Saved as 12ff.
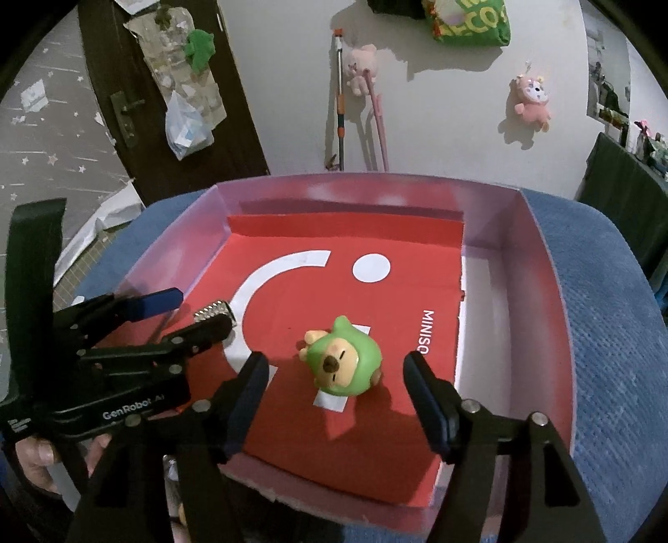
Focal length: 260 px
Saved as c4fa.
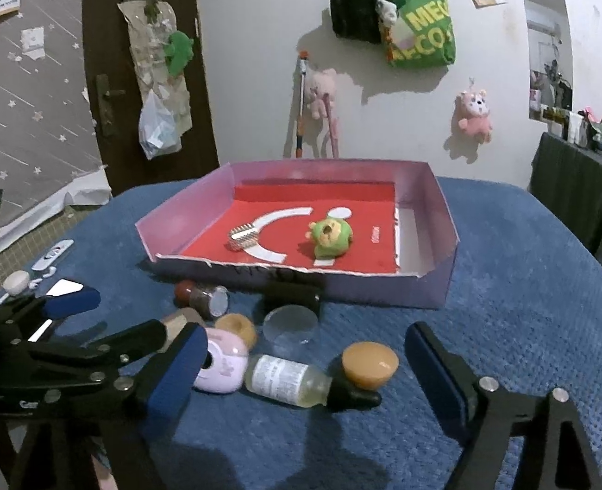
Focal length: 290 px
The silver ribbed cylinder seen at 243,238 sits 32.9 cm from the camera.
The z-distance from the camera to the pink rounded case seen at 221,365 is 17.1 cm.
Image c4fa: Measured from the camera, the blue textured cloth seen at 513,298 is 21.4 cm away.
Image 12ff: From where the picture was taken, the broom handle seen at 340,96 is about 89.8 cm away.
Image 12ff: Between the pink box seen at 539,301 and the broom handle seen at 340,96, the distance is 116.8 cm.
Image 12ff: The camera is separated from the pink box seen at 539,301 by 11.5 cm.
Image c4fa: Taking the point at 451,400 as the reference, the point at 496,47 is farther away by 79.1 cm.
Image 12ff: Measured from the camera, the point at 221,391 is 8.2 cm away.
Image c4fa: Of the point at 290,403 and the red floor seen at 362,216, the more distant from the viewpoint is the red floor seen at 362,216.
